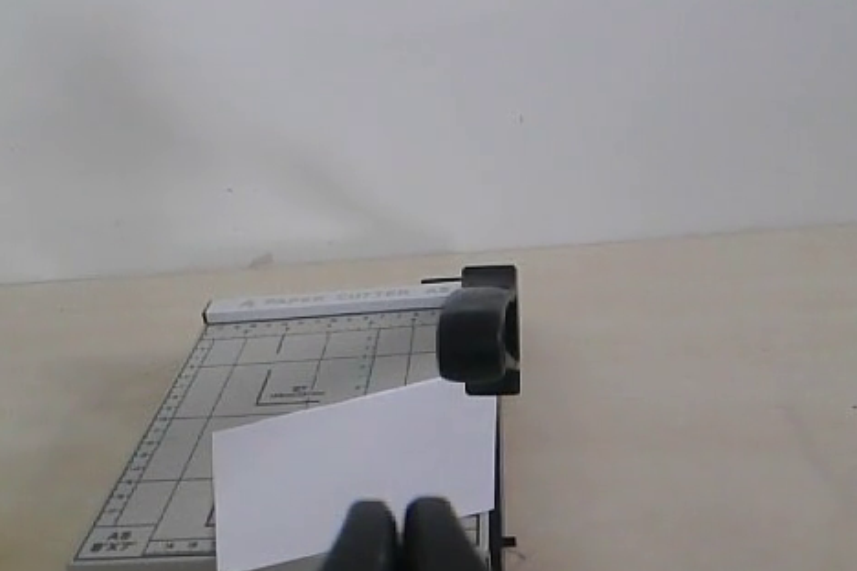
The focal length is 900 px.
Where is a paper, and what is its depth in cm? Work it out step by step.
Position in the image: (290, 474)
Opposite edges: (215, 505), (494, 438)
Span in the image = sqrt((494 - 215)**2 + (505 - 438)**2) = 287 px
Real span ~ 13.0 cm
Depth = focal length * real span / span in the image = 900 * 13.0 / 287 = 40.8 cm
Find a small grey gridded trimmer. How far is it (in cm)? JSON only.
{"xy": [270, 355], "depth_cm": 51.9}
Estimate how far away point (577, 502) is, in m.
0.43
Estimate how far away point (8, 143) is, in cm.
69.8
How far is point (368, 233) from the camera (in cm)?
70.2
